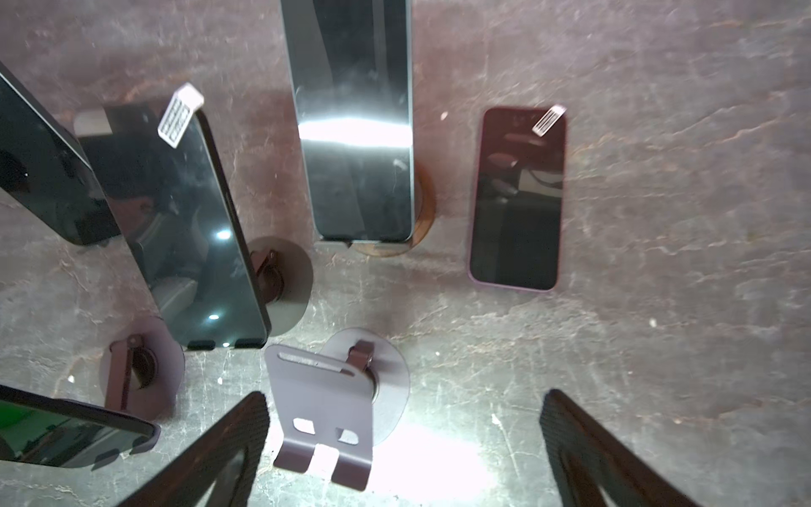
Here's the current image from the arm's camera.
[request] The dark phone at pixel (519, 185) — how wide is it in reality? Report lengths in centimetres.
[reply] Maybe 6.9 centimetres.
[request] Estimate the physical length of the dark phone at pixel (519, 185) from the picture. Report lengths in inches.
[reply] It comes to about 5.7 inches.
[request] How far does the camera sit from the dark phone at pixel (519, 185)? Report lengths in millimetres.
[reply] About 239 millimetres.
